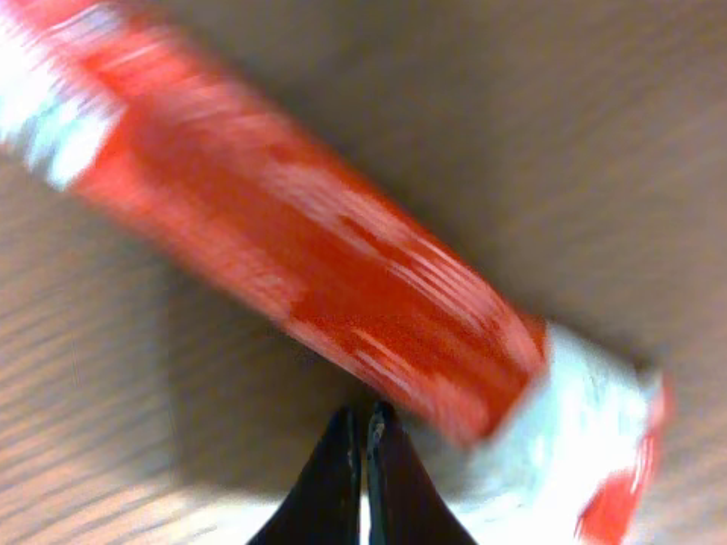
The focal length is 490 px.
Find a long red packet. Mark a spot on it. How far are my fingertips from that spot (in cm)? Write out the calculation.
Where the fingertips would meet: at (357, 450), depth ≈ 9.5 cm
Long red packet: at (67, 79), depth ≈ 8.4 cm
Forward = object depth − fingertip depth = 8.4 − 9.5 = -1.1 cm
Right of the fingertips ≈ -5.0 cm
Down from the fingertips ≈ -6.7 cm
Total distance = √(forward² + right² + down²) = √((-1.1)² + (-5.0)² + (-6.7)²) = 8.4 cm
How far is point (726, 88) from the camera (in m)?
0.087
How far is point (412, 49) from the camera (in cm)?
8.7
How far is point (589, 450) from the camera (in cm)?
9.2
